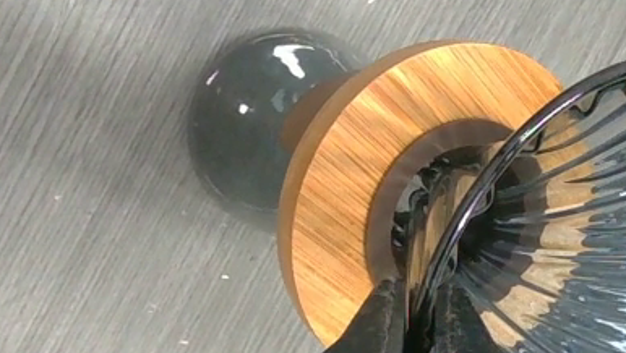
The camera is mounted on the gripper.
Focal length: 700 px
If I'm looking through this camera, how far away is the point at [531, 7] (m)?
0.356
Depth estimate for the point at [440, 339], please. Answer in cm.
10.4
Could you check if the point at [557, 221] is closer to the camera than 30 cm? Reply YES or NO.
YES
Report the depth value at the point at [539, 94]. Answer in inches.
7.5
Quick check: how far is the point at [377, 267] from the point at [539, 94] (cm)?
6.6
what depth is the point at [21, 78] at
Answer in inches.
10.9
